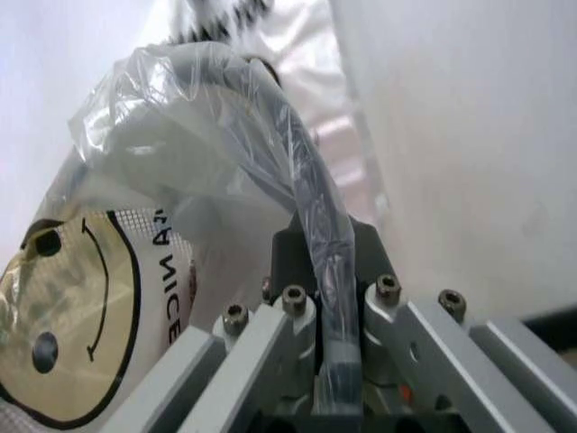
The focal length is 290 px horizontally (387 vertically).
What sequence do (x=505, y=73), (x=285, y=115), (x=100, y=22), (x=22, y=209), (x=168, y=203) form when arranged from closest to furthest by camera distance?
(x=285, y=115) → (x=168, y=203) → (x=505, y=73) → (x=100, y=22) → (x=22, y=209)

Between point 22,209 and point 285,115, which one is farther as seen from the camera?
point 22,209

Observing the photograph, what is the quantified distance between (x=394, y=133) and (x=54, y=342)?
38.5cm

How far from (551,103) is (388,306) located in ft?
1.33

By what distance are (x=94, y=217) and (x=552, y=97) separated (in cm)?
48.1

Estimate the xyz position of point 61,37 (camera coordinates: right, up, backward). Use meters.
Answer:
(-0.354, 0.215, -0.456)

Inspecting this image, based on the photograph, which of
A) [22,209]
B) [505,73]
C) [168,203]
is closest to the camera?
[168,203]

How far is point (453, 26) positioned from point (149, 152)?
0.37m

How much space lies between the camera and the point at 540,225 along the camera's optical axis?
0.38 metres

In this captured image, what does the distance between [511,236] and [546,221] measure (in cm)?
4.1

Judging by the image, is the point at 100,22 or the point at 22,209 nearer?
the point at 100,22

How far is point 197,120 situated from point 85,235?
0.337 feet

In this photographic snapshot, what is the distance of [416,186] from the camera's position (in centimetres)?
40.0

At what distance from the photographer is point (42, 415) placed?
0.17m

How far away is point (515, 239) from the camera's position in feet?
1.28

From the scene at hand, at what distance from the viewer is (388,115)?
1.270 ft

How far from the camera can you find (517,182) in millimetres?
374

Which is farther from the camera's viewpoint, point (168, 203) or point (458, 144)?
point (458, 144)

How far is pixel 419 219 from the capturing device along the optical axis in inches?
16.08

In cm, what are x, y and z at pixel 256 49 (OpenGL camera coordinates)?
(-4.0, 16.9, -38.8)

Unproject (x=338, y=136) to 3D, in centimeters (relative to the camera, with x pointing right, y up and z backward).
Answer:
(6.6, 7.8, -36.7)

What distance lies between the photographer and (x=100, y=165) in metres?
0.16

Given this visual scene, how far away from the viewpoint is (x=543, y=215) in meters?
0.38
